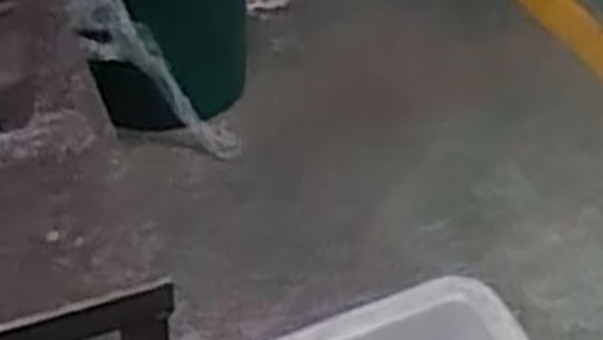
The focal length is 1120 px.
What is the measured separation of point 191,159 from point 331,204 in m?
0.223

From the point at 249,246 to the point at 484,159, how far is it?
1.208ft

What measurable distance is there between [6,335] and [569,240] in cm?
92.9

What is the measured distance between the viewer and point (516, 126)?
5.375ft

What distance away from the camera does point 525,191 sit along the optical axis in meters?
1.653

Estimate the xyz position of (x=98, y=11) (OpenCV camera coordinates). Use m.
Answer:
(-0.272, -0.213, 1.486)

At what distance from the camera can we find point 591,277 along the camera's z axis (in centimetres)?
150.0

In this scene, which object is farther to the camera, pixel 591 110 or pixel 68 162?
pixel 591 110

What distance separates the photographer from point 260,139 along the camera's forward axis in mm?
1850

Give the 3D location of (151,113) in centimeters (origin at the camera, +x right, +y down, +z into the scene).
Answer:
(-21.9, -8.2, 162.9)

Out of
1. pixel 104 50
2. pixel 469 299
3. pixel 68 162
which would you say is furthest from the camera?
pixel 104 50

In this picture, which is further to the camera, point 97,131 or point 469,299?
point 97,131

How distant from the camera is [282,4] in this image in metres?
1.931

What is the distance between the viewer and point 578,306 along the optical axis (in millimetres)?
1476

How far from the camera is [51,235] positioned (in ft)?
2.797

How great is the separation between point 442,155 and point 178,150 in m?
0.395

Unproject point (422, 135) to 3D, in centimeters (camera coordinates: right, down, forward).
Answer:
(18.2, -5.3, 171.5)

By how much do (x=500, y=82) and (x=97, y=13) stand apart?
59.2 cm

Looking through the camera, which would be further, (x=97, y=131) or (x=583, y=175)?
(x=583, y=175)

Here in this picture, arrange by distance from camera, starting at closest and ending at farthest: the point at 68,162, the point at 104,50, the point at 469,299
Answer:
1. the point at 469,299
2. the point at 68,162
3. the point at 104,50

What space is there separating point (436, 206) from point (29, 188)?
35.12 inches

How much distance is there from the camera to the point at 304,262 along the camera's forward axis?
1565 millimetres

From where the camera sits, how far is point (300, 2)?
1979 mm
